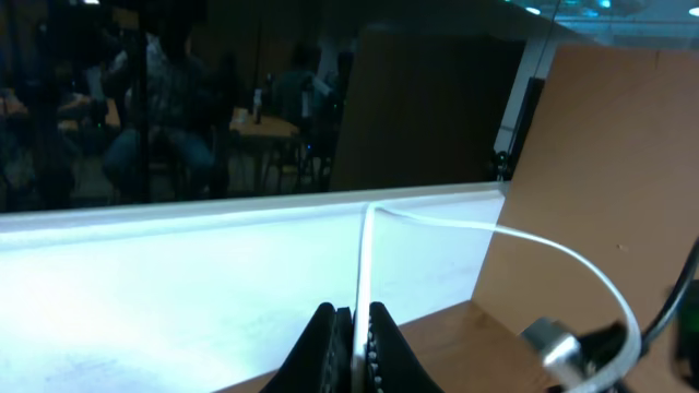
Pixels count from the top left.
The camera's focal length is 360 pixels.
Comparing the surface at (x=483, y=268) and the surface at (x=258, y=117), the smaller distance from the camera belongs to the surface at (x=258, y=117).
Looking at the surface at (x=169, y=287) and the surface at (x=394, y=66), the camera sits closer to the surface at (x=169, y=287).
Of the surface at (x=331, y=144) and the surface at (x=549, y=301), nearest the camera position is the surface at (x=331, y=144).
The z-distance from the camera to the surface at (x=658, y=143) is 28.2 in.
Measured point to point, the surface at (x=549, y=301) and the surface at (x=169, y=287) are 35.1 in apart.
